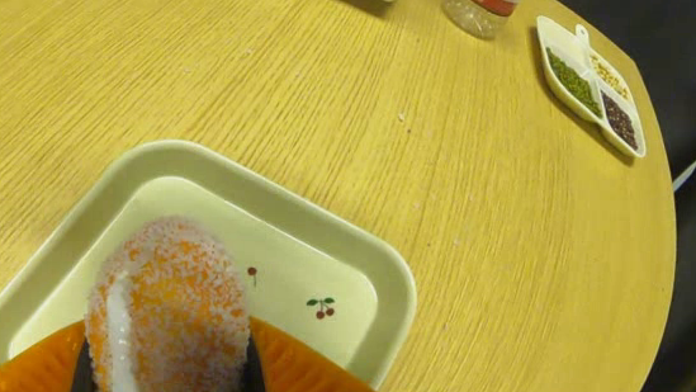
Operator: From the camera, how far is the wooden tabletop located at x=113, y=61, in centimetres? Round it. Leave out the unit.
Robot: 20
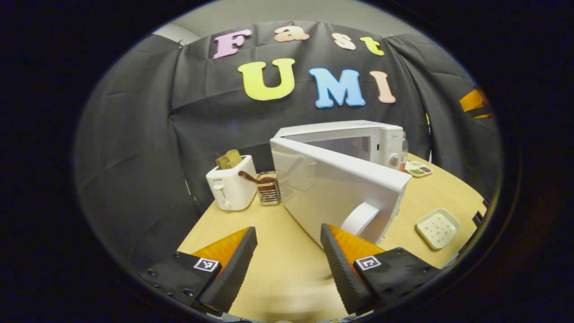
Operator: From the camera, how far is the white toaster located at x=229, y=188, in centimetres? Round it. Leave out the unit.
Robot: 45
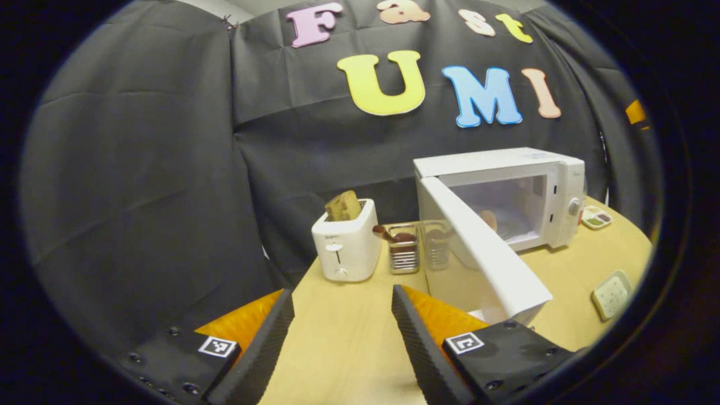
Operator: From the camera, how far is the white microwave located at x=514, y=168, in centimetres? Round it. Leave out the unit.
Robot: 37
